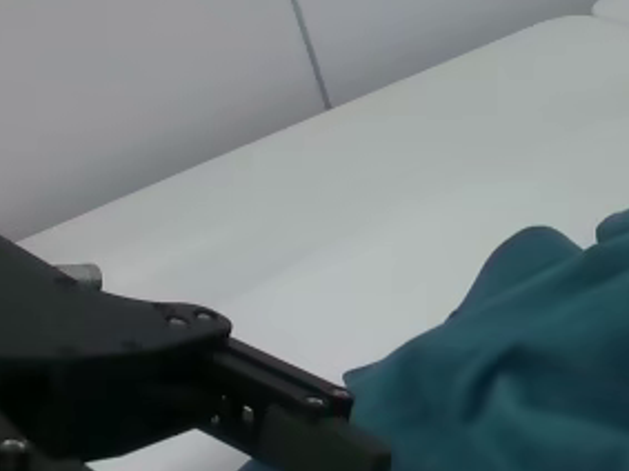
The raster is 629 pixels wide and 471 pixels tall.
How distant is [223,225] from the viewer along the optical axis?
2.417 ft

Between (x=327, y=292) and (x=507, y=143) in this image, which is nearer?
(x=327, y=292)

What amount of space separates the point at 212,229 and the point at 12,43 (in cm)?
18.1

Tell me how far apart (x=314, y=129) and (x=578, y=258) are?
0.34m

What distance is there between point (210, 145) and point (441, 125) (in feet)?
0.58

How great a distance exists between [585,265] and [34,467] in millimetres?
294

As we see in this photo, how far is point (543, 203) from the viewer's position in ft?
2.07

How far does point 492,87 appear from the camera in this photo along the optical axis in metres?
0.79

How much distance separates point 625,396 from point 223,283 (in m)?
0.27

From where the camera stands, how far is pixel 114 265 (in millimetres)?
732

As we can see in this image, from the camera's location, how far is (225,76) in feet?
2.83

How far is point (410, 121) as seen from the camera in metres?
0.79

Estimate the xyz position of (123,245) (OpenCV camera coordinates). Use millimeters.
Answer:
(-106, 5, 756)

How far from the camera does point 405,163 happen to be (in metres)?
0.73

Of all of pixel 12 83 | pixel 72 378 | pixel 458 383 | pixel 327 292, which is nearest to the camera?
pixel 72 378

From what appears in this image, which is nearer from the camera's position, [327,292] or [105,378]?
[105,378]

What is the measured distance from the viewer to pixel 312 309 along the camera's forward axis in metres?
0.61

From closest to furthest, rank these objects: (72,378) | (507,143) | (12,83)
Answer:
(72,378) → (507,143) → (12,83)

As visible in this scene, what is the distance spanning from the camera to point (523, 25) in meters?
0.91

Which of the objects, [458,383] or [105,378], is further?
[458,383]

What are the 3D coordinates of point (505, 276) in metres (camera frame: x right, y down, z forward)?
(0.077, 0.017, 0.538)

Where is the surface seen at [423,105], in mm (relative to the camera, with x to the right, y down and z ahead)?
(65, -78, 804)

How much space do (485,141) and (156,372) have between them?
44.1 cm
